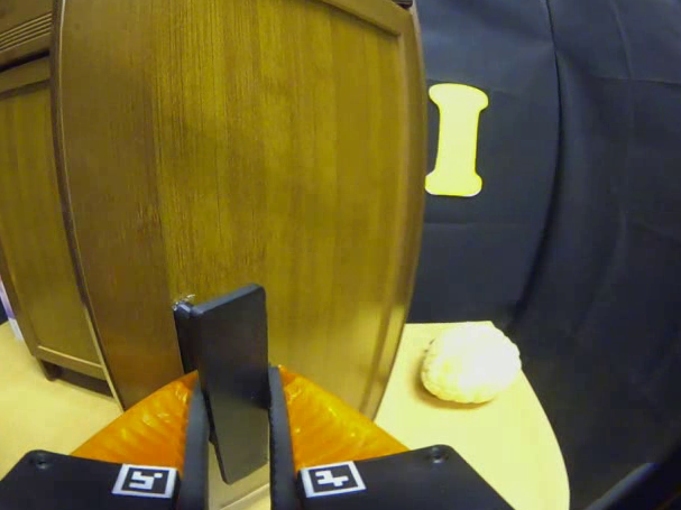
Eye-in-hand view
Seen from the camera, which is farther off, point column 245, row 139 or point column 191, row 22?
=> Point column 245, row 139
How far does point column 171, row 116 lie from the point of view of this shot, in centimeters?
=> 10.4 cm
Looking from the camera, how much further away is point column 471, row 288 than point column 155, row 401, in centimeters?
=> 95.7 cm
Guess how far point column 152, row 198 is from the lens. Use centimeters.
=> 10.5 cm
What is the Euclidean distance between point column 198, row 31 and point column 171, row 116, in centimeters?
=> 4.0 cm
Is it more than 19 cm from the camera to point column 198, row 31? Write 1 for yes and 0 for no.
=> 0
